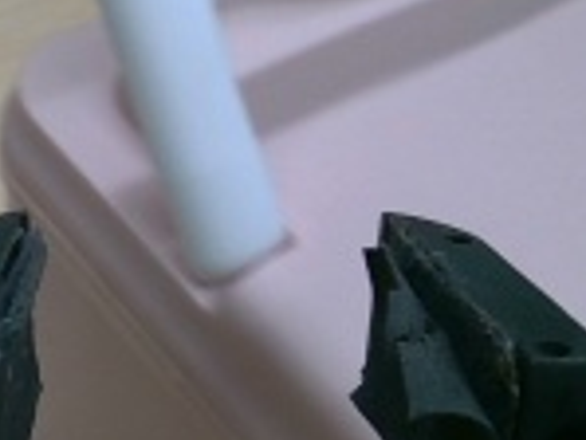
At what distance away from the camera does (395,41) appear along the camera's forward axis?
8.49 inches

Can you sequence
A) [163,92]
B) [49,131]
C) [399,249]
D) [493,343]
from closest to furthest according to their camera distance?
[493,343] → [399,249] → [163,92] → [49,131]

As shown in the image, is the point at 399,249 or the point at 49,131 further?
the point at 49,131

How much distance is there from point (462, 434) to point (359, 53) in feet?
0.466

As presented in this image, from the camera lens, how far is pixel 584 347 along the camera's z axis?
0.260 ft

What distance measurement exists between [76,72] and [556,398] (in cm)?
14.1

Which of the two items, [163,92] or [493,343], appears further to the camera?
[163,92]

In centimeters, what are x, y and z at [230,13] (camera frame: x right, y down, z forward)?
(-1.6, -5.0, 20.8)

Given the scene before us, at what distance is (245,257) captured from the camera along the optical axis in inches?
6.10

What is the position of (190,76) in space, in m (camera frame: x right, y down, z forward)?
(-0.018, -0.024, 0.144)

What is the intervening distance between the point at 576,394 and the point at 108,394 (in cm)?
14.2

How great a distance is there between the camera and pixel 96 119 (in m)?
0.181

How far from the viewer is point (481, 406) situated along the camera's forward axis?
0.267 ft

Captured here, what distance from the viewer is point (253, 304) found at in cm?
15.3

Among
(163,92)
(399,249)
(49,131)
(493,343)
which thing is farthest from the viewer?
(49,131)

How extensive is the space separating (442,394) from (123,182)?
4.09 inches

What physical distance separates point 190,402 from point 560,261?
7.7 cm

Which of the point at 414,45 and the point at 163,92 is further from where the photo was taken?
the point at 414,45

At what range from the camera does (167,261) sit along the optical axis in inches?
6.35

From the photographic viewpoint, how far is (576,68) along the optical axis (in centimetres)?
22.7

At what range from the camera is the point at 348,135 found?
0.187 m

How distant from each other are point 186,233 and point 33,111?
0.168 feet

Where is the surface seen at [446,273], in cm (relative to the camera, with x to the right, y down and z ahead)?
(1.5, 0.6, 9.3)
